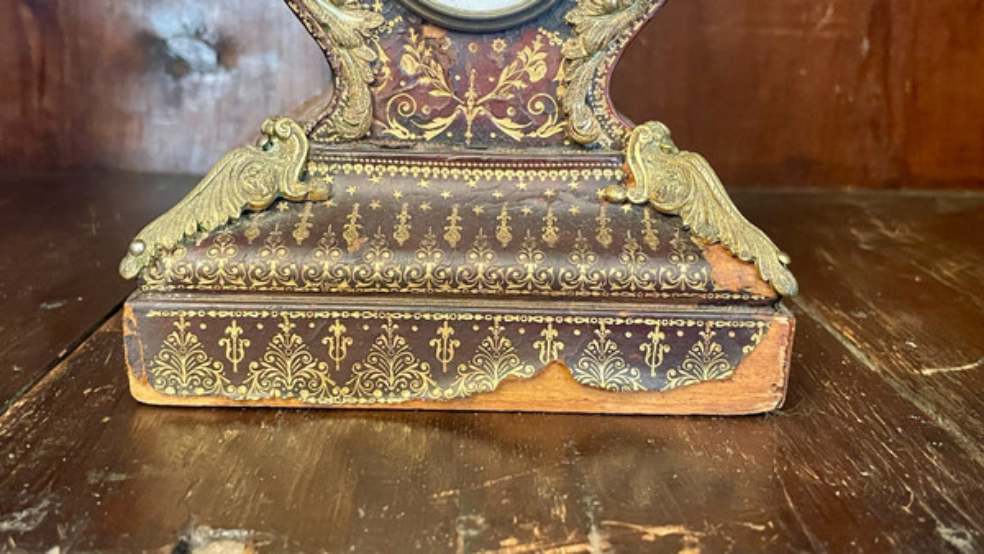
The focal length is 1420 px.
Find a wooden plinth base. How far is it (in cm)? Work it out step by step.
Location: (414, 333)
Edges: (128, 348), (788, 363)
Apparent size = √((788 - 128)² + (363 - 348)²) = 660 px
Real size ≈ 17.7 cm
Distance from the camera = focal length × real size / apparent size = 1420 × 17.7 / 660 = 38.1 cm
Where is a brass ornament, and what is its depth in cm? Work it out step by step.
Location: (232, 192)
Edges: (120, 263), (307, 143)
Apparent size = √((307 - 120)² + (263 - 143)²) = 222 px
Real size ≈ 6.1 cm
Distance from the camera = focal length × real size / apparent size = 1420 × 6.1 / 222 = 39.0 cm
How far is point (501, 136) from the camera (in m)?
0.407
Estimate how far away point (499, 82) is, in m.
0.403
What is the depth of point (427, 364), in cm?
38.3
